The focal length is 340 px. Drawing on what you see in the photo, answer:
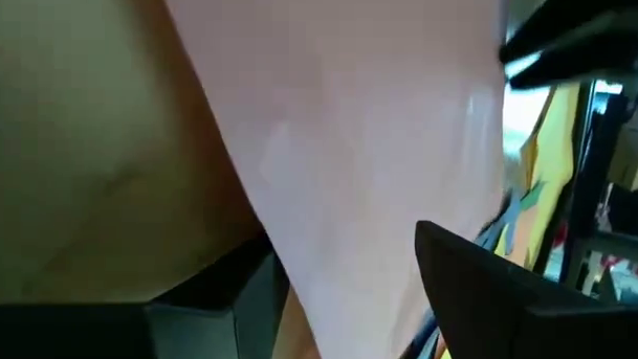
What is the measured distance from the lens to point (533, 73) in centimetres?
21.7

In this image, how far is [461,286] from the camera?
0.252 ft

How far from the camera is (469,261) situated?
0.075 meters

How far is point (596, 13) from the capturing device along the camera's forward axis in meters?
0.191

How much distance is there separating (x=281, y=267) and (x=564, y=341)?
0.061 metres

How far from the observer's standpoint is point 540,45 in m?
0.205

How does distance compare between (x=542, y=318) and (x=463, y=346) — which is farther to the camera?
(x=463, y=346)

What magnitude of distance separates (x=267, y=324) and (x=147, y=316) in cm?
4.9

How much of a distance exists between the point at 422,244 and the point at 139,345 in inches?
3.18

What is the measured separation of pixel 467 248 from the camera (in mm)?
82

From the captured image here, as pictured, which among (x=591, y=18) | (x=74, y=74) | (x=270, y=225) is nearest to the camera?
(x=74, y=74)

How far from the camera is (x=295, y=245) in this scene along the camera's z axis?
0.354ft

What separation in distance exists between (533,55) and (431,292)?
191mm

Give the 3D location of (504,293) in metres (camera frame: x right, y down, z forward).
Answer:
(0.035, 0.021, 0.063)

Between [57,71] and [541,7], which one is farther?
[541,7]

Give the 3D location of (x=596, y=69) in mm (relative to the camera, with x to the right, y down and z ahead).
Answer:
(170, -67, 203)

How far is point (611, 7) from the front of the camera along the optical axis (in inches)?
7.38

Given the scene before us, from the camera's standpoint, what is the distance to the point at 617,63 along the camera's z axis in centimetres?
19.7

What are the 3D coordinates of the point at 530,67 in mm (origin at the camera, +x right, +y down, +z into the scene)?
(138, -73, 216)

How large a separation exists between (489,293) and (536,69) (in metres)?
0.207

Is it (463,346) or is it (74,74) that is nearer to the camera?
(74,74)

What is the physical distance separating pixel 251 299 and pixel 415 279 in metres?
0.131

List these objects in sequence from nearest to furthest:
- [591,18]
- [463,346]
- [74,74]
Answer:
[74,74], [463,346], [591,18]
